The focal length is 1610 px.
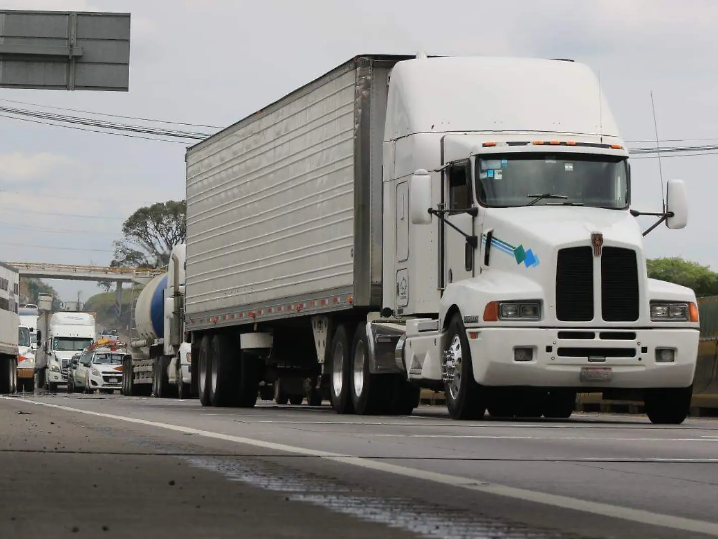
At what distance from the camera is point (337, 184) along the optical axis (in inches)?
856

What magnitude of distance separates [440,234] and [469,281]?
1.16m

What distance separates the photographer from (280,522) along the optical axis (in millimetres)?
6889

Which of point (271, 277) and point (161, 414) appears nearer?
point (161, 414)

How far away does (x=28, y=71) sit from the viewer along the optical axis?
2706 centimetres

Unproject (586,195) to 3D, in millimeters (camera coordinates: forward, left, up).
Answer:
(18793, -2648, 860)

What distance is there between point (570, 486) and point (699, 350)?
1510 cm

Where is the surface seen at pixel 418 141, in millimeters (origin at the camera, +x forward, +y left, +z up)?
(19769, -733, 1574)

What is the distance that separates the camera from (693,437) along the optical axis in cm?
1503

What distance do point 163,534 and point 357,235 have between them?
14837 millimetres

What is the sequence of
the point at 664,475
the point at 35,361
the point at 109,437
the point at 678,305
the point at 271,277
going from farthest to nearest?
1. the point at 35,361
2. the point at 271,277
3. the point at 678,305
4. the point at 109,437
5. the point at 664,475

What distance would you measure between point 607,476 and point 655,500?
1596 millimetres

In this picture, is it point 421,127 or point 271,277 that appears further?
point 271,277

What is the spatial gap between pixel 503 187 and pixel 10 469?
10055 mm

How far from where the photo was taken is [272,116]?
24853 millimetres

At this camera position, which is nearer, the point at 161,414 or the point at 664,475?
the point at 664,475

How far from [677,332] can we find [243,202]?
9.80 metres

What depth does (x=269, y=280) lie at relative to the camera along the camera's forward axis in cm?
2480

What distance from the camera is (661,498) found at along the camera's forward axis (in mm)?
8488

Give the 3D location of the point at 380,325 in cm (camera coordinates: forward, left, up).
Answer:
(2076, -28, -72)

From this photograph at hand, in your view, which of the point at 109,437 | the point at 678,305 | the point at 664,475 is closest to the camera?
the point at 664,475

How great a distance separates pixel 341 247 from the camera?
21.6 m

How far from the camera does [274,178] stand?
2460 centimetres
